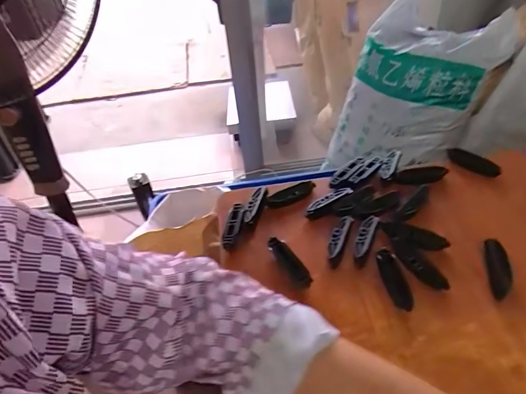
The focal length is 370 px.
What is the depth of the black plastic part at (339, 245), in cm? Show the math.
Opposite edges: (348, 215), (331, 268)
Actual span ≈ 7.1 cm
Span in the image = √((348 - 331)² + (268 - 215)²) = 56 px
Distance = focal length × actual span / span in the image = 370 × 7.1 / 56 = 46.9 cm
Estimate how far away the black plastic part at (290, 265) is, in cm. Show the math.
Opposite edges: (269, 238), (309, 286)
Actual span ≈ 7.6 cm
Span in the image = √((309 - 269)² + (286 - 238)²) = 62 px
Distance = focal length × actual span / span in the image = 370 × 7.6 / 62 = 45.4 cm
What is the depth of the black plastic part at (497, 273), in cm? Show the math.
Opposite edges: (490, 238), (502, 299)
Actual span ≈ 7.2 cm
Span in the image = √((502 - 490)² + (299 - 238)²) = 62 px
Distance = focal length × actual span / span in the image = 370 × 7.2 / 62 = 43.0 cm
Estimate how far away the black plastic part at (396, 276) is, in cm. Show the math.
Opposite edges: (379, 249), (409, 311)
Actual span ≈ 7.9 cm
Span in the image = √((409 - 379)² + (311 - 249)²) = 69 px
Distance = focal length × actual span / span in the image = 370 × 7.9 / 69 = 42.4 cm
